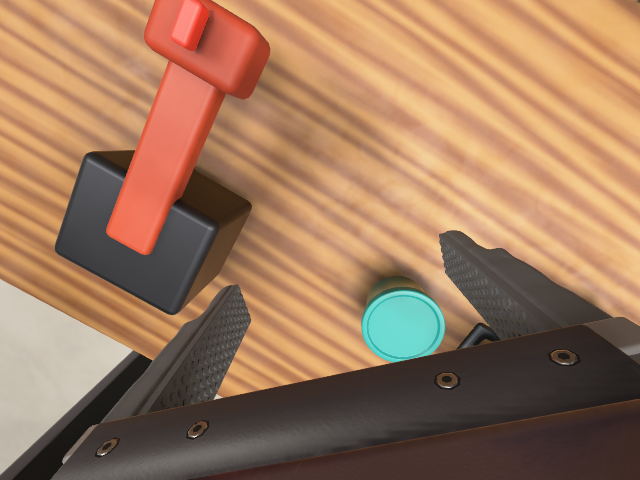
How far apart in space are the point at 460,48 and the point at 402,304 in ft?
0.793

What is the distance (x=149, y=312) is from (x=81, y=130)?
8.61 inches

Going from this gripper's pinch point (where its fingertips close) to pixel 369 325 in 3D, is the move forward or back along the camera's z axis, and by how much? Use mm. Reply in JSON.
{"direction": "forward", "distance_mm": 148}

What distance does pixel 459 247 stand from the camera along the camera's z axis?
149mm

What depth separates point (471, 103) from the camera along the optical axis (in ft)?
1.041

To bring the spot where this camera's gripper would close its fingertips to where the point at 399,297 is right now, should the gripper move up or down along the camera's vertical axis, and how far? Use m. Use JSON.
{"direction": "down", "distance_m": 0.033}

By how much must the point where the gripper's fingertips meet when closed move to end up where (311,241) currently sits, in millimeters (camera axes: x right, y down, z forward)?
(-20, -20, 186)

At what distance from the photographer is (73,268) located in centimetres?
40.8

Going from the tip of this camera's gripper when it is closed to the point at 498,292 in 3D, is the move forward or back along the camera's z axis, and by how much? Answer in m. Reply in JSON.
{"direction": "back", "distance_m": 0.073}

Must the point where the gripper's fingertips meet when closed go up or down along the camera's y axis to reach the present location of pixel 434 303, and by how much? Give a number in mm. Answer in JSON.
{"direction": "down", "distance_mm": 38}

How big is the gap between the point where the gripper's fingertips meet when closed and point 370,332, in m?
0.170

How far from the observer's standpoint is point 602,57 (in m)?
0.297

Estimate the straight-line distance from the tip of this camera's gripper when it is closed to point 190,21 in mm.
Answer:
168

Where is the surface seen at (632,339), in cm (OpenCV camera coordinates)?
(6.6, 2.1, 7.1)

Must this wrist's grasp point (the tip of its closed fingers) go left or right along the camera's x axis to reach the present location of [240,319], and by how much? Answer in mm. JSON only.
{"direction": "left", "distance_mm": 53}

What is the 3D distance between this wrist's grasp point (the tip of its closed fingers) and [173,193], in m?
0.153

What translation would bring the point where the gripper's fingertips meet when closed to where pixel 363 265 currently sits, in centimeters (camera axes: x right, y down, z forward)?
(3.7, 0.7, 18.8)

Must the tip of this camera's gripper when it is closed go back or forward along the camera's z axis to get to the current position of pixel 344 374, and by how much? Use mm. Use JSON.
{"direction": "back", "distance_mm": 112}

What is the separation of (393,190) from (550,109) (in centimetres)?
15.9

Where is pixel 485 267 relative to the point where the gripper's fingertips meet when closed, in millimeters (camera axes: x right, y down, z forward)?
(50, -11, -59)
